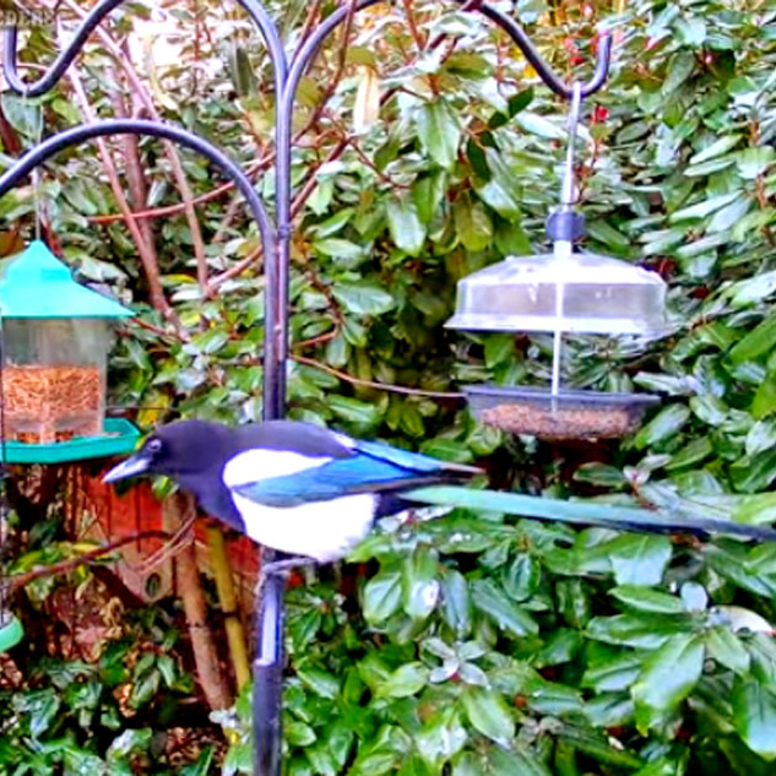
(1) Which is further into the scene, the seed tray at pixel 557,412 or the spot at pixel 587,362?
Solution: spot at pixel 587,362
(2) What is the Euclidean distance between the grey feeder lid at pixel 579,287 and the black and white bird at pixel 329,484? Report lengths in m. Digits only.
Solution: 0.20
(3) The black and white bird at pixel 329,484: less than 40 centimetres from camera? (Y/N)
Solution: N
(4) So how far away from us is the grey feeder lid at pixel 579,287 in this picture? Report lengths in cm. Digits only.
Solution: 71
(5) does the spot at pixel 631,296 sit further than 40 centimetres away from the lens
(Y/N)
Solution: Y
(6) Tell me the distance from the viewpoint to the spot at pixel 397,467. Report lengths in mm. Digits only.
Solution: 717
